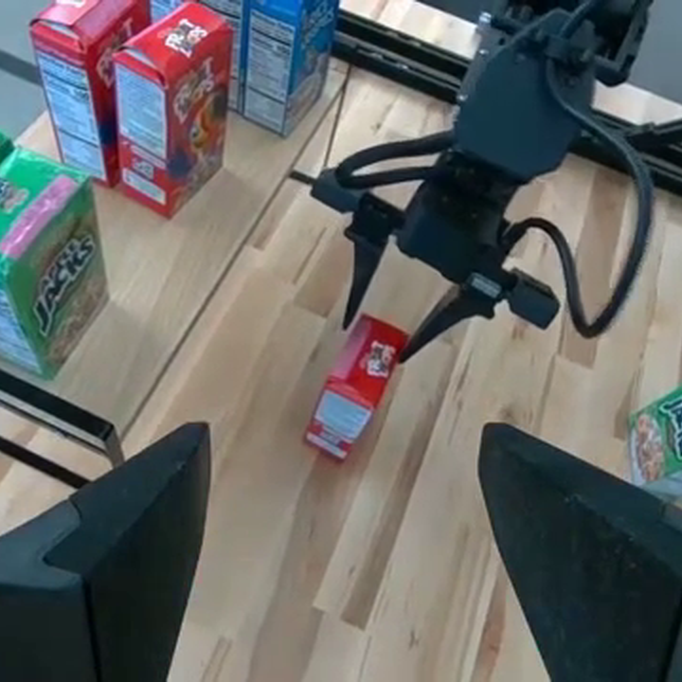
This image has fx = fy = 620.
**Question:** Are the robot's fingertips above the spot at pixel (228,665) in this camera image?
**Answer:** yes

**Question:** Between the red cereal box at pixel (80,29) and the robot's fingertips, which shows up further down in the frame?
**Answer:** the robot's fingertips

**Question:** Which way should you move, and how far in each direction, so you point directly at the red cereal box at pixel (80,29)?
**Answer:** left: 13.9 centimeters and up: 10.8 centimeters

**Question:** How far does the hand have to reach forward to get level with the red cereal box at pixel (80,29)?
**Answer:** 30.4 centimeters

